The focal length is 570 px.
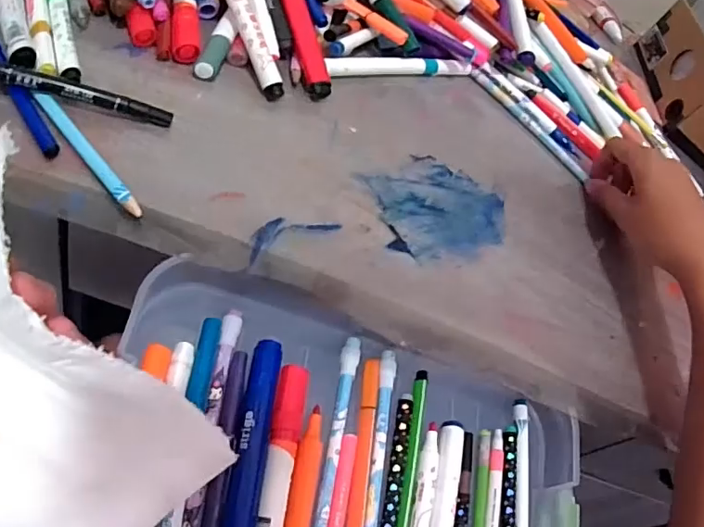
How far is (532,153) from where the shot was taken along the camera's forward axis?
0.415 meters

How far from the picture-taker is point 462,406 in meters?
0.352

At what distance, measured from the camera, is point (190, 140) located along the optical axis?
0.943ft

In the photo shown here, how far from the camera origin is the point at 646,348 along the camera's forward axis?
1.258ft

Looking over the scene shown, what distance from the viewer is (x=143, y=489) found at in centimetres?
16.8

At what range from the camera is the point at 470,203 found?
352 mm

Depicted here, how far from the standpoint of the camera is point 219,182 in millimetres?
283

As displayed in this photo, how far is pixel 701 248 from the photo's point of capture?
0.310 metres

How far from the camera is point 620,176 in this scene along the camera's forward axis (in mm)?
423
